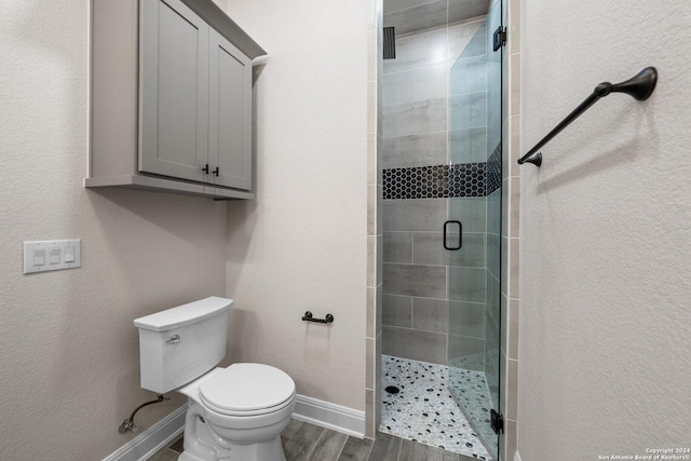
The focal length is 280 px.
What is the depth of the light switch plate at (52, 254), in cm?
107.8
